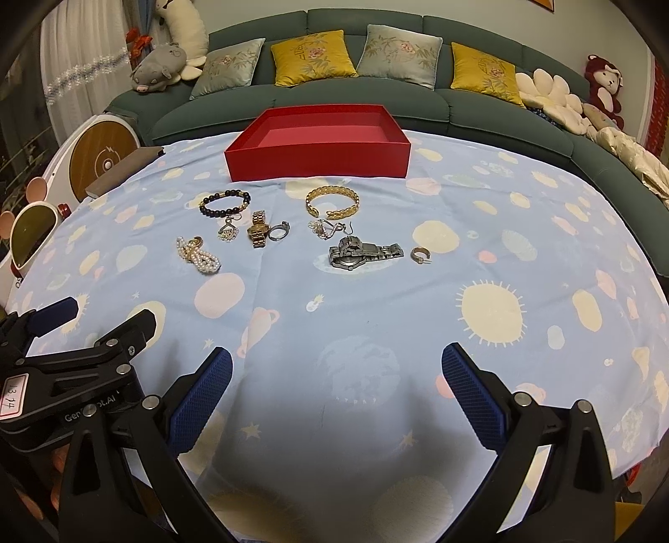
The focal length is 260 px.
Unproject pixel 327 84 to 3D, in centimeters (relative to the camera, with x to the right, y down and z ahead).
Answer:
(-3.3, -82.3, 91.9)

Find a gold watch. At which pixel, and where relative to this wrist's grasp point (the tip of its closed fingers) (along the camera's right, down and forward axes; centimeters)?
(258, 230), offset (-7.6, -7.7, 11.4)

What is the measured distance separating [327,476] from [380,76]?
1.469 m

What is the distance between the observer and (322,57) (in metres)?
0.980

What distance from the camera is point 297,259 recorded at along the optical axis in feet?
0.741

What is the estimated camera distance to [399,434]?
12.9cm

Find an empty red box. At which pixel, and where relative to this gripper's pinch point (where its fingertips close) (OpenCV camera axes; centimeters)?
(317, 161), offset (-2.3, -17.5, 17.3)

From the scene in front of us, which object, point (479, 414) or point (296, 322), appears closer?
point (479, 414)

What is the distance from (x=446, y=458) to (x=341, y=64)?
1.474m

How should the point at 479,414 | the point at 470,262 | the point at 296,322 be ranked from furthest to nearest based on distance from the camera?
the point at 470,262 → the point at 296,322 → the point at 479,414

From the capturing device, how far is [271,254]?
231 millimetres

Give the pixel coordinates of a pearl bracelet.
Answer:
(197, 255)

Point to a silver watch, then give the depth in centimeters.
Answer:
(359, 252), 21.6 centimeters

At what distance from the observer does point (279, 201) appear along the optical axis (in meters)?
0.288

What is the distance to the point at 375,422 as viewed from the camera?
0.443 feet

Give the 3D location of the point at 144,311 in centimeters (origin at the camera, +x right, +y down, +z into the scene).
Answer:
(-11.7, 2.5, 12.5)

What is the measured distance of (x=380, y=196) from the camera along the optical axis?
0.287 meters

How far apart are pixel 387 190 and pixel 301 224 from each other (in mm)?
114

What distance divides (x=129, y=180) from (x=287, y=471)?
597 millimetres

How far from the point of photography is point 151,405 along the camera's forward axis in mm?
60

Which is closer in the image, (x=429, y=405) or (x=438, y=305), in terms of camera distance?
(x=429, y=405)

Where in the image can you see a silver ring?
[279, 231]

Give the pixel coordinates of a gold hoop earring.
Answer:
(418, 255)
